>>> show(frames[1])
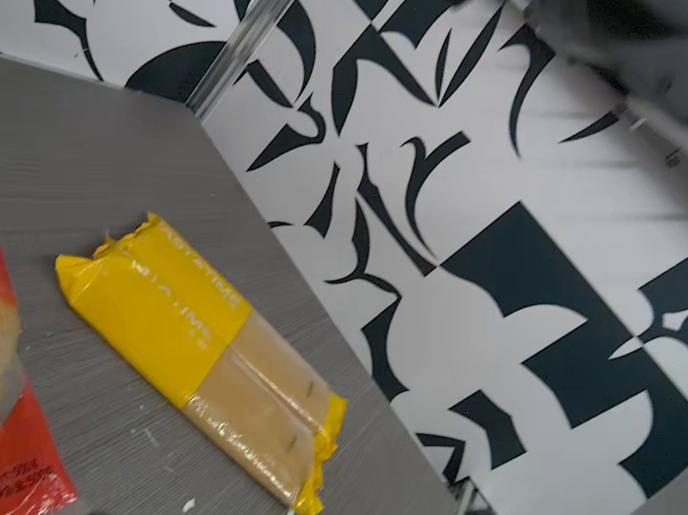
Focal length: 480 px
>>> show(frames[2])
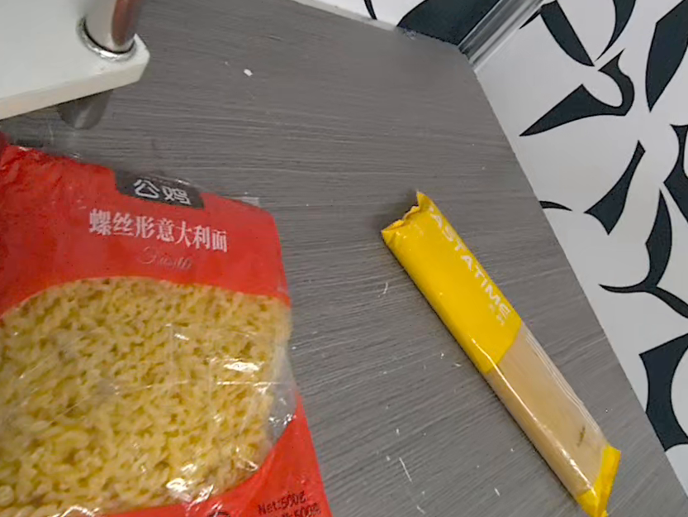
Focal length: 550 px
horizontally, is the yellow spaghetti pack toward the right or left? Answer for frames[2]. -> Right
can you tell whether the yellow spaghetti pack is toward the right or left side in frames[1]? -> Left
